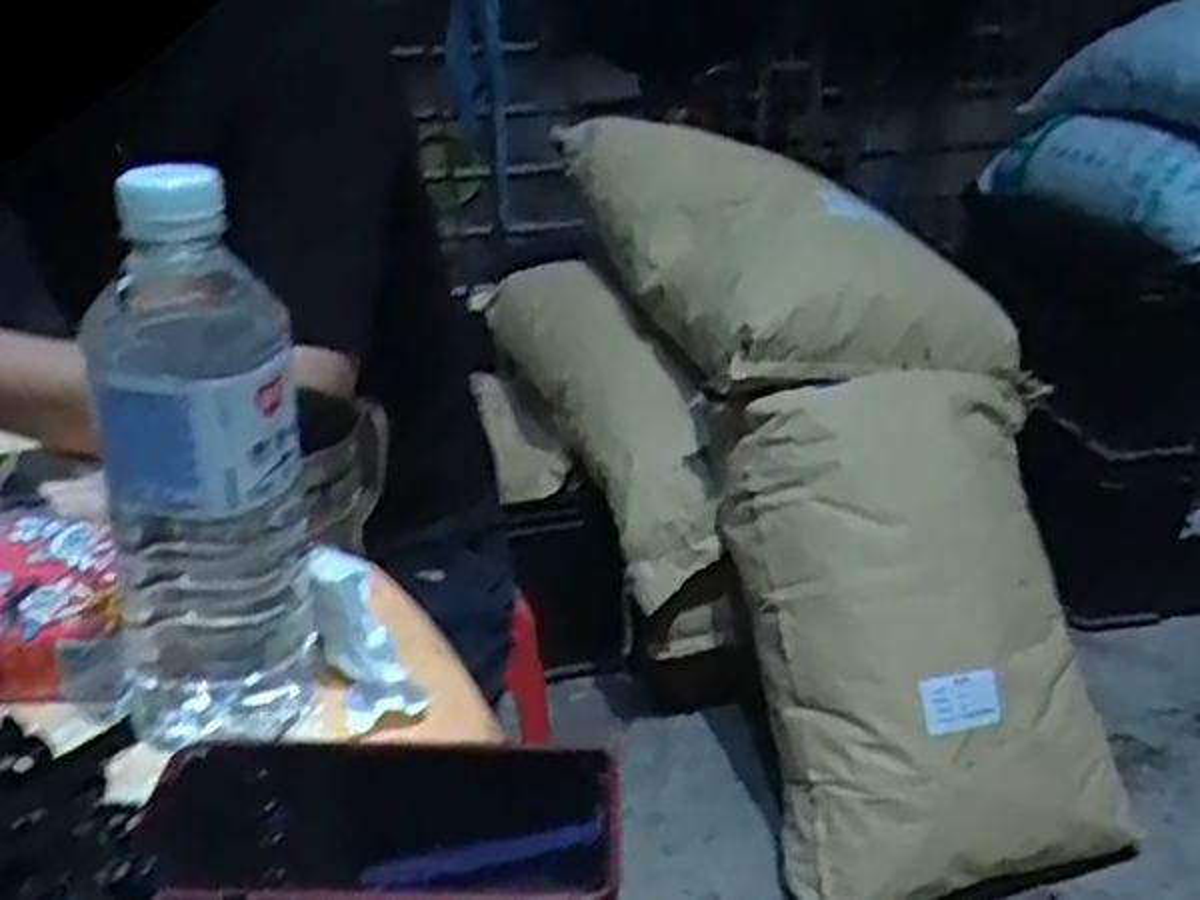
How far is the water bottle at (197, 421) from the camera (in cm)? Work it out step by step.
Endpoints: (167, 164), (219, 737)
True size: about 20.8 cm
Size in pixels = sqrt((219 - 167)^2 + (737 - 164)^2) = 575 px
Focal length: about 1160 px
Depth = focal length * true size / size in pixels = 1160 * 20.8 / 575 = 42.0 cm
